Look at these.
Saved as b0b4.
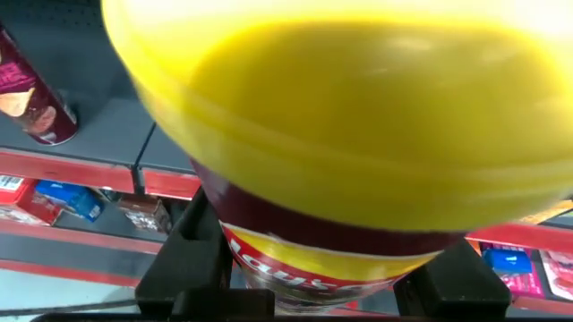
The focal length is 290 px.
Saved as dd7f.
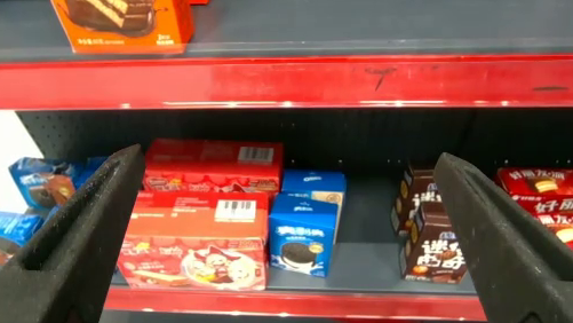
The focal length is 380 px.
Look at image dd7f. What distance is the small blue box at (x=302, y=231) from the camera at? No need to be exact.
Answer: 536mm
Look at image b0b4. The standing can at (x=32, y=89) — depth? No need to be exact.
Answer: 376mm
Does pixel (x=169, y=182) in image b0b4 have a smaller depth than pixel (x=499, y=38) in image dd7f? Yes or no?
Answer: no
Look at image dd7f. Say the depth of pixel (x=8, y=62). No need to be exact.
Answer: 313mm
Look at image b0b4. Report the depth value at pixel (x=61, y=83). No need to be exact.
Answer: 498mm
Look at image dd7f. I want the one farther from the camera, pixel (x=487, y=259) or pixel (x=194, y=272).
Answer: pixel (x=194, y=272)
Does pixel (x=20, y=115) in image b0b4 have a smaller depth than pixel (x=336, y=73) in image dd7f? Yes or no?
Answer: no
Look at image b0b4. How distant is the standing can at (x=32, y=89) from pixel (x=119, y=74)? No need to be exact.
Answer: 144mm
